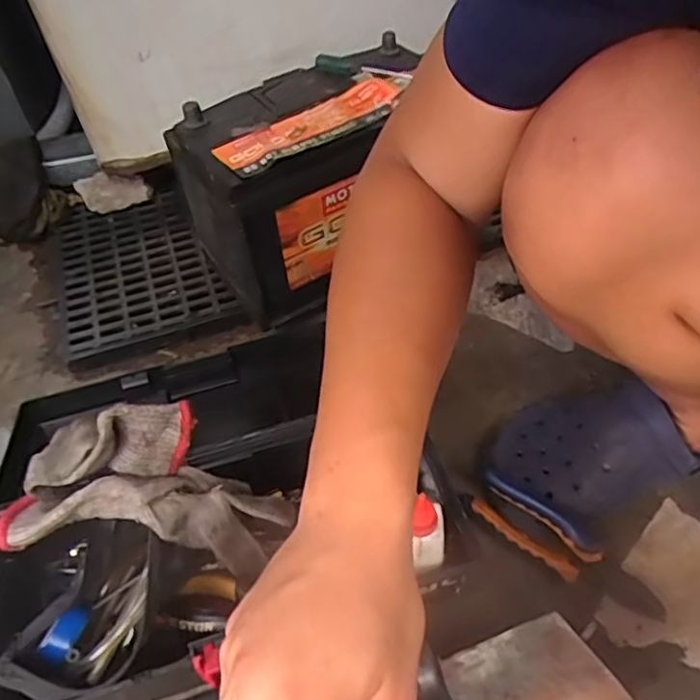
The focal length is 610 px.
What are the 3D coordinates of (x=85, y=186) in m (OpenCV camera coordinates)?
(-0.375, -0.232, 0.869)

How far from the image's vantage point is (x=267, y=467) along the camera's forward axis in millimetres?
572

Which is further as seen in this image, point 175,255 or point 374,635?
point 175,255

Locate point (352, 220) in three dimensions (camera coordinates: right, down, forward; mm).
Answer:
(1, -79, 375)

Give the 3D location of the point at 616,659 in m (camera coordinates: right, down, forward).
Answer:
(0.217, 0.251, 0.498)

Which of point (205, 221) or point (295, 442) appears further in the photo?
point (205, 221)

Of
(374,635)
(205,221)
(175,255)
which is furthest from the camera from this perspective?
(175,255)

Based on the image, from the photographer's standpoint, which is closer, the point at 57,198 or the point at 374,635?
the point at 374,635

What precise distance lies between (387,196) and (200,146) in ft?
1.051

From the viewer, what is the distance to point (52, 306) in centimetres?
80.1

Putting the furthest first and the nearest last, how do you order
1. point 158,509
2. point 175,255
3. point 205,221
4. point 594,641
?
point 175,255 > point 205,221 > point 594,641 > point 158,509

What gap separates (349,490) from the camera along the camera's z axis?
300 millimetres

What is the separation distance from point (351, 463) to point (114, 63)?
567 mm

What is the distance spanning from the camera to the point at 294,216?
0.622 metres

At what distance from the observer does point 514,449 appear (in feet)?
1.874

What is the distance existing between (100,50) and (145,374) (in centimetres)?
33.5

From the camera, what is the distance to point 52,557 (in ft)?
1.883

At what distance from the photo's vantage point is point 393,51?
69.0 cm

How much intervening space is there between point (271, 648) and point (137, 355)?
537 millimetres

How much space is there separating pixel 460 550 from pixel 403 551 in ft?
0.873

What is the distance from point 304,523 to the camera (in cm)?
30.5

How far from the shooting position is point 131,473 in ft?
1.588

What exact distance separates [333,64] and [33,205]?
490 mm
